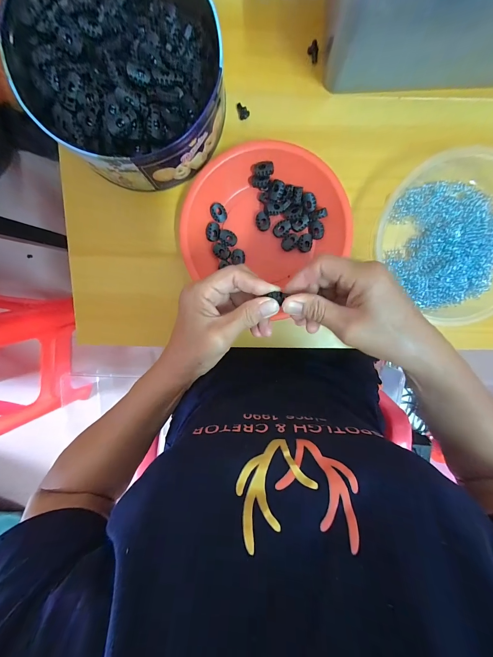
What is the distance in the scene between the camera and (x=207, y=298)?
0.233 metres

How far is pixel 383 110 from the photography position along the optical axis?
30.7 centimetres

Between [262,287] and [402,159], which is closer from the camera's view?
[262,287]

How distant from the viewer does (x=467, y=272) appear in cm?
32.0

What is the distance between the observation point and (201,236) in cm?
31.9

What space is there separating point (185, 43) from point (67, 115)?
0.140 metres

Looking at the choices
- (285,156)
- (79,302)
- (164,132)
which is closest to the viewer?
(164,132)

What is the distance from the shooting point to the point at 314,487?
0.595 feet

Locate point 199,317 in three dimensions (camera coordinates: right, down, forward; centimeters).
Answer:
(-4.2, -1.0, 23.4)

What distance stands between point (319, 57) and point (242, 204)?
17.9 cm

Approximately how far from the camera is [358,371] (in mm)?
423

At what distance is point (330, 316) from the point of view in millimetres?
224

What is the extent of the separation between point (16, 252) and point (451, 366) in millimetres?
1232

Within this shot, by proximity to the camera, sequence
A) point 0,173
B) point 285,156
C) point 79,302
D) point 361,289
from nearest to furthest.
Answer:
point 361,289, point 285,156, point 79,302, point 0,173

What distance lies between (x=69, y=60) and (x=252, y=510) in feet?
1.388

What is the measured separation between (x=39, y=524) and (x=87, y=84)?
0.402 m

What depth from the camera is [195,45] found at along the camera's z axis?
0.269 meters

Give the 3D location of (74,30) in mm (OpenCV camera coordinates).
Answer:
(-164, -285, 252)

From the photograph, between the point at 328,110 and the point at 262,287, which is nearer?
the point at 262,287

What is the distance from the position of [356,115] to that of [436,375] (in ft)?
1.028

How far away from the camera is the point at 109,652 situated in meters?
0.123

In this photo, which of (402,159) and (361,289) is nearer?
(361,289)

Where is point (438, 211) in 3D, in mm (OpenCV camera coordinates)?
(234, -142, 320)
